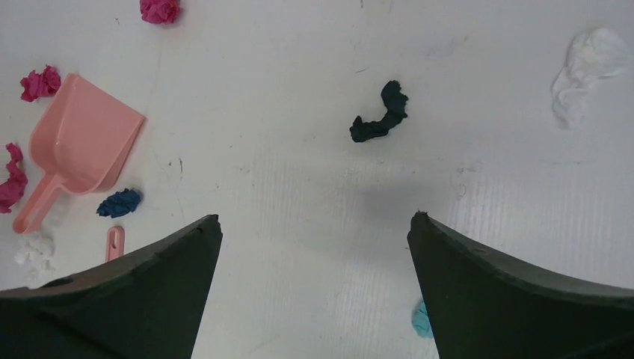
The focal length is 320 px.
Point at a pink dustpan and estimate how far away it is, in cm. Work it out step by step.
Location: (87, 129)
Edge pixels: (27, 233), (111, 96)
Size in pixels = √((111 − 27)² + (233 − 96)²) = 161 px
Actual size ≈ 19.9 cm
Distance from the camera = focal length × actual size ÷ size in pixels = 320 × 19.9 ÷ 161 = 39.6 cm
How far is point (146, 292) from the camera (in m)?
0.09
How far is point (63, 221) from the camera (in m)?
0.44
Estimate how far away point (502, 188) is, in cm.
27.5
